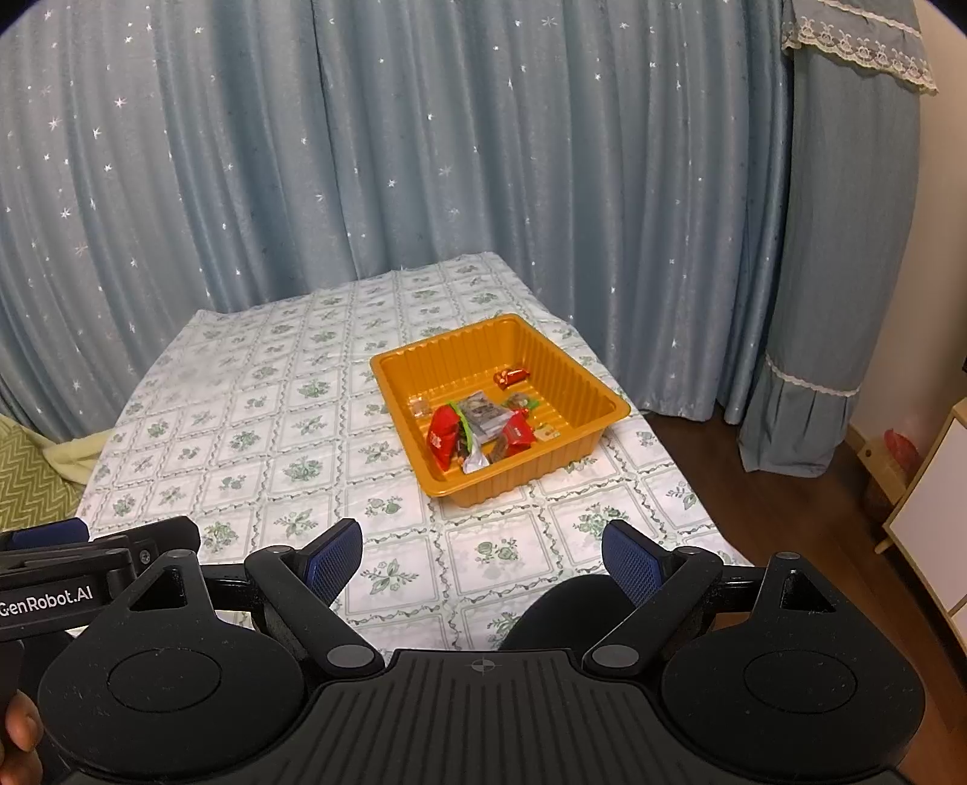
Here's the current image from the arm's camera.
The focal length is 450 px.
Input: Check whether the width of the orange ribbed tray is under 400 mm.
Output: Yes.
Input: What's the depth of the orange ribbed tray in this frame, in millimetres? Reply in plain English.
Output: Depth: 523 mm.
